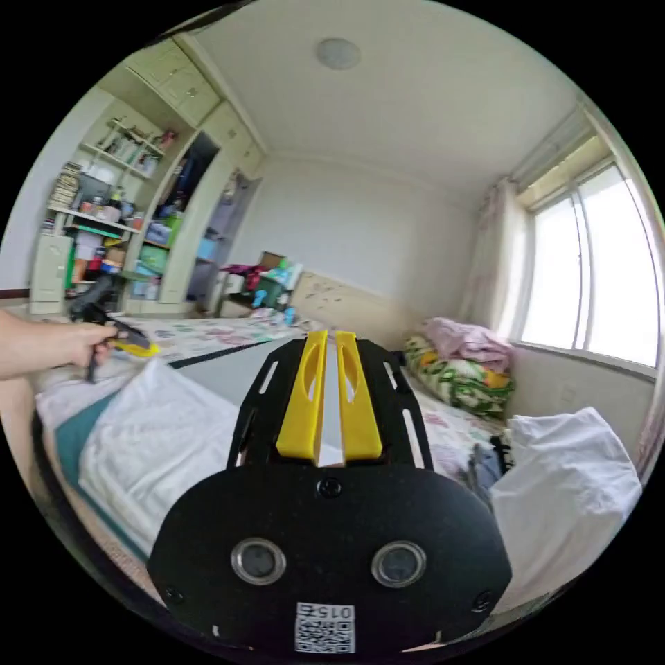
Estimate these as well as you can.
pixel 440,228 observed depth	333.2 centimeters
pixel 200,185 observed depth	276.3 centimeters
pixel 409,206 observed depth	338.7 centimeters
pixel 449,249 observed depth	335.5 centimeters
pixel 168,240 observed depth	289.6 centimeters
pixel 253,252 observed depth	396.7 centimeters
